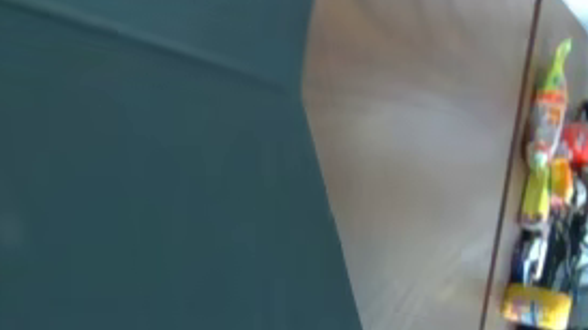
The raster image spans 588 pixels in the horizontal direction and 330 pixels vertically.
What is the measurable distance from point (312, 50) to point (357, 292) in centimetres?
18.2

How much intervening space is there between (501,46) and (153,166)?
1.871ft

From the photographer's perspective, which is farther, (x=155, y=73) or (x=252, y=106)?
(x=252, y=106)

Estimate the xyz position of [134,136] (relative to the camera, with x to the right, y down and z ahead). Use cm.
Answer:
(-4.8, -0.8, 20.7)

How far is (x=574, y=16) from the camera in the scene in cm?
122.3

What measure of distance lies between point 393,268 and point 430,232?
0.277 ft

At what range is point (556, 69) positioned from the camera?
93.7 cm

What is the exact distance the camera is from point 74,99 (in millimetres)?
188

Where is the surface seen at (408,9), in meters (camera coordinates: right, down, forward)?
(0.071, -0.096, 0.449)

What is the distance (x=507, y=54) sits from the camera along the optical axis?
2.472 ft

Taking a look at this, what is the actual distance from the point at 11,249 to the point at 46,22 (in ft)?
0.210

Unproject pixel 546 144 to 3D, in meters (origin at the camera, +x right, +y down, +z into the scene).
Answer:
(0.328, -0.025, 0.931)

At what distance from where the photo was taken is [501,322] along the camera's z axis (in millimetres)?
1079

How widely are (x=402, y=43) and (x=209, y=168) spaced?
24.3 cm

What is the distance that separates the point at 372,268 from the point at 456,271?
272 mm

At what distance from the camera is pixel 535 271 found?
1140 millimetres

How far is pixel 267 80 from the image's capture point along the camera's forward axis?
0.294 m

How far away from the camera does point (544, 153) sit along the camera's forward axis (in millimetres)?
937

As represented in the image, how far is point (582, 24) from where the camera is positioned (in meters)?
1.348
